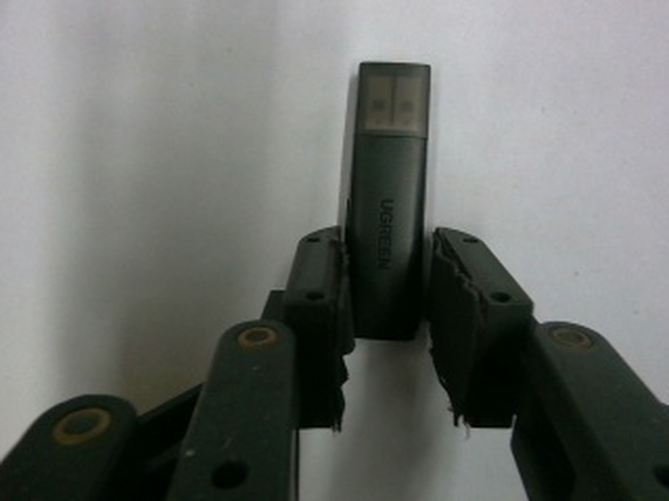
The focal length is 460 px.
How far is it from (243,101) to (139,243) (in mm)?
43

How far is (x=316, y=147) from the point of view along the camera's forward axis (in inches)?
4.21

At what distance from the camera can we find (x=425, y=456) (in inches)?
4.44

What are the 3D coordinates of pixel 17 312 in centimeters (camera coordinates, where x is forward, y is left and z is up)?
(11.7, 8.1, -1.6)

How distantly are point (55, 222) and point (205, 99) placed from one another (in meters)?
0.049

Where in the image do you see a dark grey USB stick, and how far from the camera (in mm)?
(385, 199), 88 mm

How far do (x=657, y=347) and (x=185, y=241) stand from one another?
0.117 metres

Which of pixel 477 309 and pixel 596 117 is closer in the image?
pixel 477 309

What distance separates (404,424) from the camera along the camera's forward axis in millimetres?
112

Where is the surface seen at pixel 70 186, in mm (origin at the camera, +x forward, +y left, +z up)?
(112, 65, 16)

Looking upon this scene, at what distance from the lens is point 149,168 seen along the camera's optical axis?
4.35 inches

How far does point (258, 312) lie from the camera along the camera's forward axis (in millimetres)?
112

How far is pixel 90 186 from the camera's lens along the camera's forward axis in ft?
0.368

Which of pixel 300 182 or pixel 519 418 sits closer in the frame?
pixel 519 418

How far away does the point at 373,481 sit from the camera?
114mm

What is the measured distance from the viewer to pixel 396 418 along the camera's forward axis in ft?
0.368

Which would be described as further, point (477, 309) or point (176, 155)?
point (176, 155)

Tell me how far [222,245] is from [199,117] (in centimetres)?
3.1
